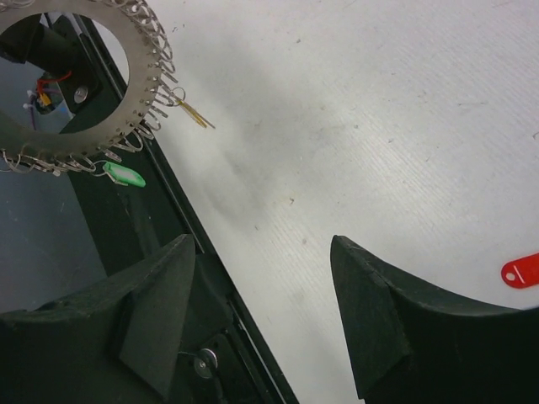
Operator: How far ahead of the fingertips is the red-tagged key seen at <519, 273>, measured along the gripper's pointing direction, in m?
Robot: Looks like 0.044 m.
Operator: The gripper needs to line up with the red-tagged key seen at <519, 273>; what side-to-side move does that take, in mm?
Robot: Should be 205 mm right.
